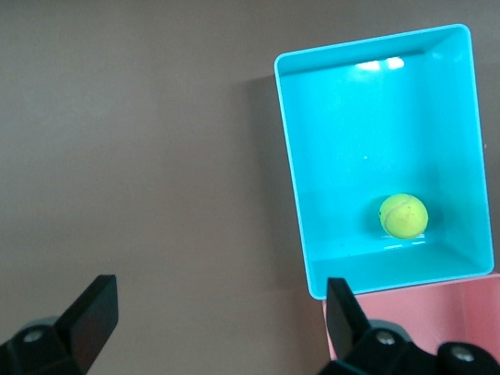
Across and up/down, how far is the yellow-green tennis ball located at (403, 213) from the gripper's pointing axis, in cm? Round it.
23 cm right; 6 cm down.
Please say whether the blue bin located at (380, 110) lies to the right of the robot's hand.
Yes.
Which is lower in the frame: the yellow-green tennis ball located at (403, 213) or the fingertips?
The fingertips.
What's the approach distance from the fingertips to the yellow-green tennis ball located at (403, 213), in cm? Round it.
32 cm.
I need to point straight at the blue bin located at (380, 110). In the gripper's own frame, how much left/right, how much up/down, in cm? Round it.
21 cm right; 8 cm up.
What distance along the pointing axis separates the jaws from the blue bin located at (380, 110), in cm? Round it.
38 cm.
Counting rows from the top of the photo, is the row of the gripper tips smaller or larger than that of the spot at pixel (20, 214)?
Larger.
